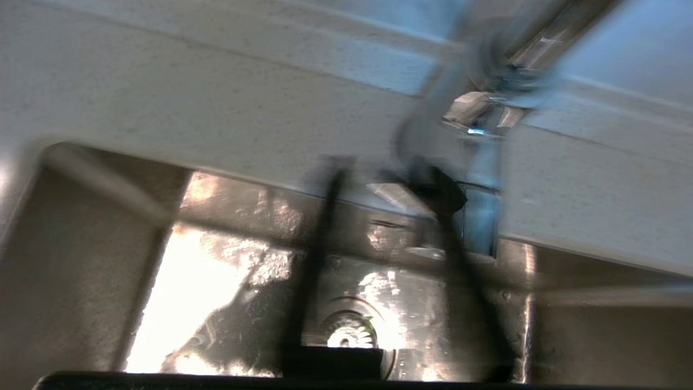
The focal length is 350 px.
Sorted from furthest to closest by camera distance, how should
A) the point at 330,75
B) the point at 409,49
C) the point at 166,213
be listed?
1. the point at 166,213
2. the point at 330,75
3. the point at 409,49

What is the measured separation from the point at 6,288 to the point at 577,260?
1.305ft

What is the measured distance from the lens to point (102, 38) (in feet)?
0.77

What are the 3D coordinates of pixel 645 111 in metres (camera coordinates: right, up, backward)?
(0.195, 0.059, -0.234)

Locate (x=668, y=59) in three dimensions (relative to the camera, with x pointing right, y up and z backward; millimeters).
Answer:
(175, 77, -195)

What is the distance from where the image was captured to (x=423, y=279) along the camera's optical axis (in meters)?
0.44

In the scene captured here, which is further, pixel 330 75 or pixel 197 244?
pixel 197 244

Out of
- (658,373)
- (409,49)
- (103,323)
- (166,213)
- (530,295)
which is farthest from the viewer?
(530,295)

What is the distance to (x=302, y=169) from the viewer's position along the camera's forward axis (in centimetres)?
23.6

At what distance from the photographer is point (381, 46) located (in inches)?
8.53

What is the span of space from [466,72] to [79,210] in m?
0.29

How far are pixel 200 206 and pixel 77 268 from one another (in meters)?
0.10

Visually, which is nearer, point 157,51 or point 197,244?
point 157,51

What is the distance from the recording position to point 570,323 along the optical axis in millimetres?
388

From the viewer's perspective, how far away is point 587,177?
0.26 m

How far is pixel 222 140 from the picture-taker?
23.3 centimetres

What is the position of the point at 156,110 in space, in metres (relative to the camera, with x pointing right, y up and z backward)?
(-0.128, 0.059, -0.231)

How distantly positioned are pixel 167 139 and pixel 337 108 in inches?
4.50

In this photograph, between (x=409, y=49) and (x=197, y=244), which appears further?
(x=197, y=244)

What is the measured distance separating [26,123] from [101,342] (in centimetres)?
22.9

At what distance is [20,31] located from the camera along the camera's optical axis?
227mm

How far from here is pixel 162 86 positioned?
23.4 centimetres

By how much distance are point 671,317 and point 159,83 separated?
0.44 meters
